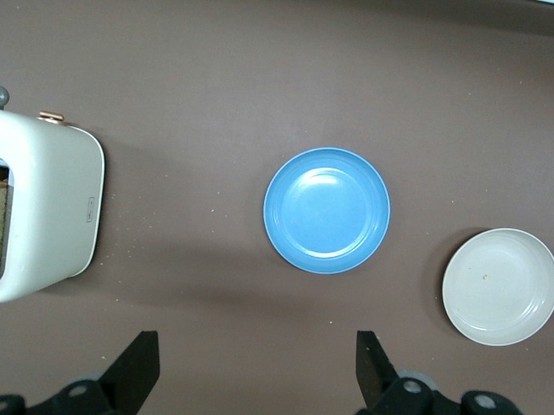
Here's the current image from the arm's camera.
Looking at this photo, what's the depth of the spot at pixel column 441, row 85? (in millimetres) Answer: 537 millimetres
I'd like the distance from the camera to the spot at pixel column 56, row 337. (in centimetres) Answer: 54.4 centimetres
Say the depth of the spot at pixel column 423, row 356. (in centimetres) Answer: 57.4 centimetres
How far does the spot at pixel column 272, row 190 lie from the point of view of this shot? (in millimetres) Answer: 521 millimetres
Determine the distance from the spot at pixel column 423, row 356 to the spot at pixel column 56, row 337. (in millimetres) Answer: 616 millimetres
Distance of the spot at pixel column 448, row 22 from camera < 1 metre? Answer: Yep
